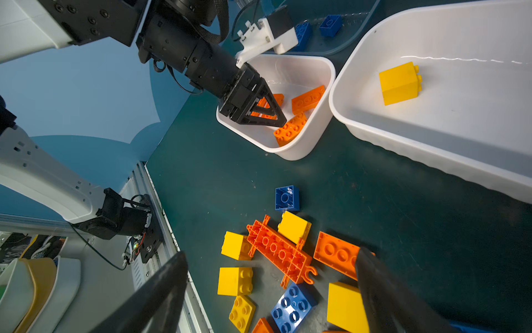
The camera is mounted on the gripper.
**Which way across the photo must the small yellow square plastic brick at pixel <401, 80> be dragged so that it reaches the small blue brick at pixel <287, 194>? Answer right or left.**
left

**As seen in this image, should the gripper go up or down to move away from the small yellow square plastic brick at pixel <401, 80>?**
down

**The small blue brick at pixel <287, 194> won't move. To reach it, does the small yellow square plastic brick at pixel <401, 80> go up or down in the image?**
down

